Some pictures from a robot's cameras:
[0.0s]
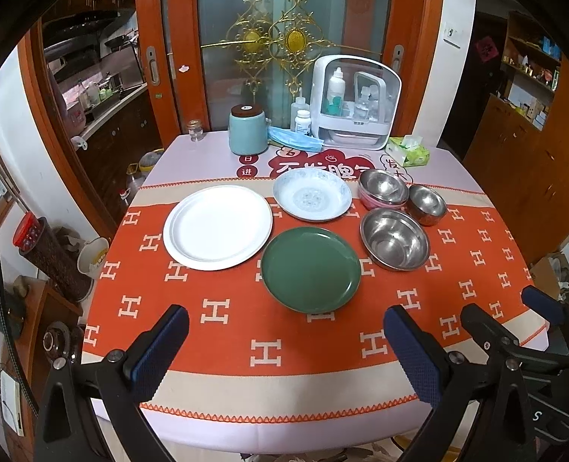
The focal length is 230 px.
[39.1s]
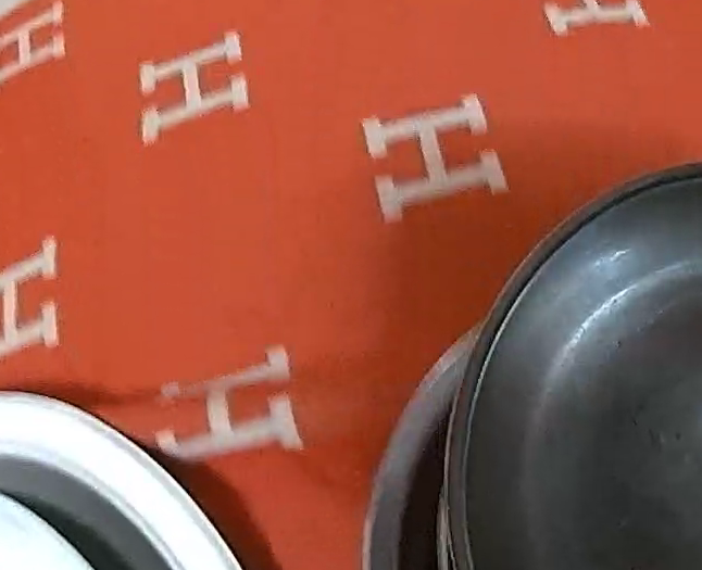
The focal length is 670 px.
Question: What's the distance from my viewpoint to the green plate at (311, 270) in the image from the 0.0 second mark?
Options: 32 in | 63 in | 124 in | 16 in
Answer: 16 in

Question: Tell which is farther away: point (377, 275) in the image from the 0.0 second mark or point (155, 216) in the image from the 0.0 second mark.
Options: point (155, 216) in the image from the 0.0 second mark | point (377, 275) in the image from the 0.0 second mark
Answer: point (155, 216) in the image from the 0.0 second mark

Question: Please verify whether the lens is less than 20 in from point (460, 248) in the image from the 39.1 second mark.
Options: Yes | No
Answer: Yes

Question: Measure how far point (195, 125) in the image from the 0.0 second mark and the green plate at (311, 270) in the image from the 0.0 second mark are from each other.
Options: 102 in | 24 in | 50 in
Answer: 24 in

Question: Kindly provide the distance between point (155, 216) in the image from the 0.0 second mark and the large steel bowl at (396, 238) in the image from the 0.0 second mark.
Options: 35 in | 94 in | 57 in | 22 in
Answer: 22 in

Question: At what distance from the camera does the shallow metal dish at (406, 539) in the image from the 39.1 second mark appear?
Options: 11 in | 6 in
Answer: 6 in

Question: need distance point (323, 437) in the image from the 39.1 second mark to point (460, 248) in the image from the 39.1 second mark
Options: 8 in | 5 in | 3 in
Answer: 3 in

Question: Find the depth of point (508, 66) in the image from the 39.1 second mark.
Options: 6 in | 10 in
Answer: 10 in

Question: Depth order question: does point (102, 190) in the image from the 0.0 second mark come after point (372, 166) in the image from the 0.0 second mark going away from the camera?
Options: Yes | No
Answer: Yes

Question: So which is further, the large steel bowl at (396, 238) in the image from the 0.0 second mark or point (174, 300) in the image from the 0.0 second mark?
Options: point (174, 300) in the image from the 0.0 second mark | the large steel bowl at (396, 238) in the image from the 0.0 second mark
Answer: the large steel bowl at (396, 238) in the image from the 0.0 second mark

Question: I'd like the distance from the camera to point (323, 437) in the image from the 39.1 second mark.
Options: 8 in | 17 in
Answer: 8 in

